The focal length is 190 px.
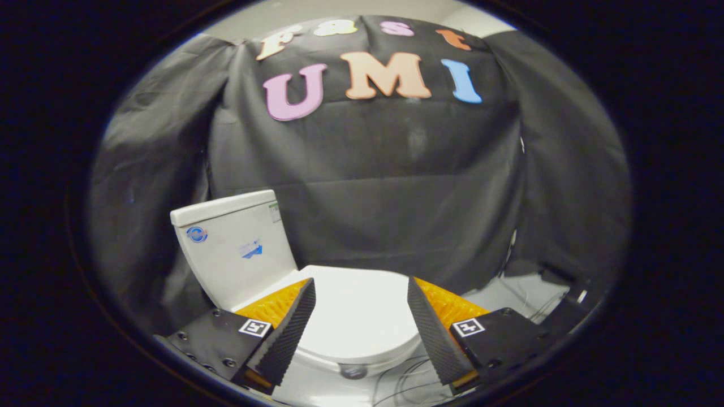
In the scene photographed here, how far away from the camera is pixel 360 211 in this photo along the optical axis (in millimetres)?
724

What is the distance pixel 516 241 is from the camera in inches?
31.30

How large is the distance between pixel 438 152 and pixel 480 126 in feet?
0.922

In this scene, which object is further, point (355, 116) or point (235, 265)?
point (355, 116)

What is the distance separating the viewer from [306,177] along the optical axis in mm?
693

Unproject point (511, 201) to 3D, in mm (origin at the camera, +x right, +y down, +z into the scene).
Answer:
(730, -55, 729)

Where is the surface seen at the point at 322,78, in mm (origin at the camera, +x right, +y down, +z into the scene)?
(-183, -619, 547)

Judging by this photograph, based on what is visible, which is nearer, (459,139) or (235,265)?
(235,265)

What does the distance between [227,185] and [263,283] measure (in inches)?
20.62

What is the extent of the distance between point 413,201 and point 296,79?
794 millimetres

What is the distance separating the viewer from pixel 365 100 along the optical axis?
1.944ft

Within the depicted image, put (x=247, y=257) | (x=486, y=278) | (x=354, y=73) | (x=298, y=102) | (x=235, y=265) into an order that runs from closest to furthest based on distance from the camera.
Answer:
(x=235, y=265)
(x=247, y=257)
(x=354, y=73)
(x=298, y=102)
(x=486, y=278)

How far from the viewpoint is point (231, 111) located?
1.894 ft

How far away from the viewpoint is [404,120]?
2.047 feet

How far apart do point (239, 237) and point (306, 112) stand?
0.576 meters

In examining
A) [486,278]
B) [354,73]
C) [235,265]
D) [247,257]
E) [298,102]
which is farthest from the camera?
[486,278]

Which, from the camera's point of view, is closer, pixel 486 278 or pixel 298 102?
pixel 298 102

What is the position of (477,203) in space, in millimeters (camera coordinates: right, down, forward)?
(497, -37, 730)

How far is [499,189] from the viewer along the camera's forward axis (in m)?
0.700

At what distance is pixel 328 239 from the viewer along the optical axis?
29.52 inches

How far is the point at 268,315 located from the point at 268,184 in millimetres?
733

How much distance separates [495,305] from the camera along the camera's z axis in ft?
2.032

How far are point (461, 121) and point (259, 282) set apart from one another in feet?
3.295
